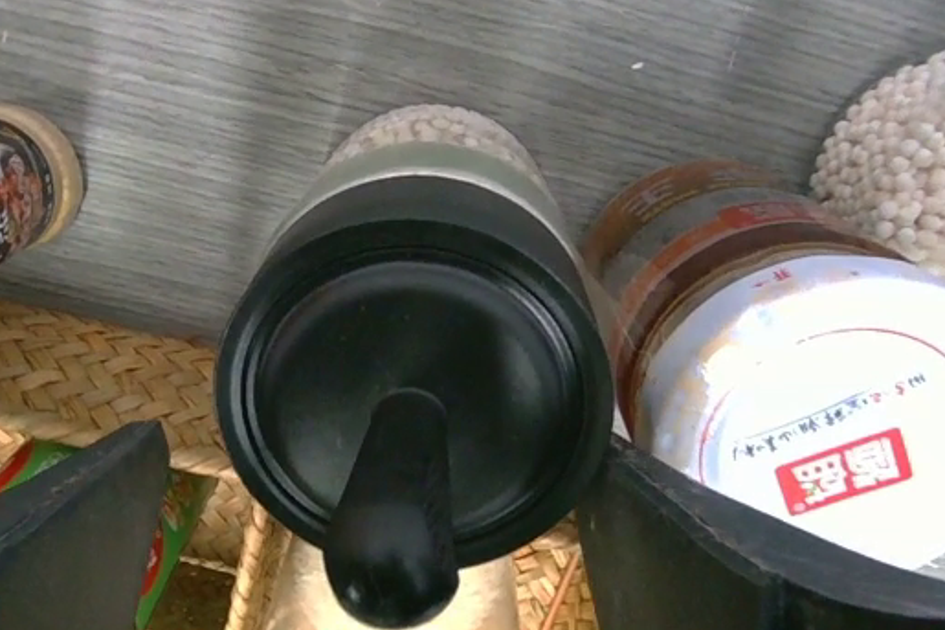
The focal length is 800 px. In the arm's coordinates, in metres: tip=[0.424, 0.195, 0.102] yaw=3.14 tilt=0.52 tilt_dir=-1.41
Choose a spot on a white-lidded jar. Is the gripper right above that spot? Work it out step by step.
White-lidded jar: at (826, 381)
Going straight down, the gripper lands at: (361, 436)
Gap right in the image ≈ 0.077 m
Gap up in the image ≈ 0.018 m
Image right, in the arm's axes = (cos(yaw), sin(yaw)) = (cos(3.14), sin(3.14)) = (-1.000, 0.002)
Image up, in the arm's axes = (-sin(yaw), cos(yaw)) = (-0.002, -1.000)
Move = gap right × image right + gap up × image up = 0.077 × (-1.000, 0.002) + 0.018 × (-0.002, -1.000) = (-0.077, -0.018) m
Goal = tip + move = (0.424, 0.195) + (-0.077, -0.018) = (0.347, 0.177) m
Length of the move = √((-0.077)² + (-0.018)²) = 0.079 m
Lined up (within 0.02 m)? 0.079 ≥ 0.02, so no
